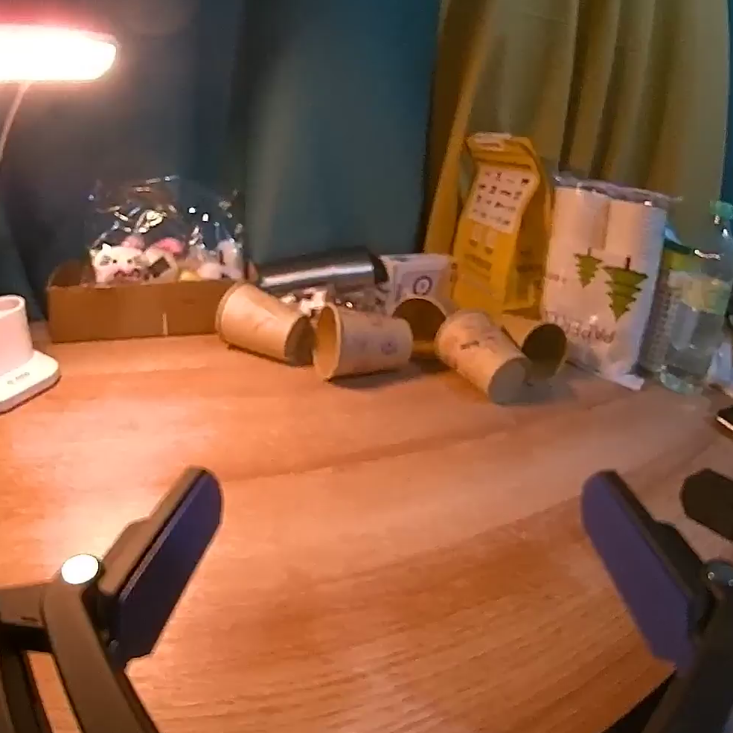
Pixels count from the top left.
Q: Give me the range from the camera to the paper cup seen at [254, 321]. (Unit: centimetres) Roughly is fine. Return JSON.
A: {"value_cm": 45}
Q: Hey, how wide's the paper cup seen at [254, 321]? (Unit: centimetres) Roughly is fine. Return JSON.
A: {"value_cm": 6}
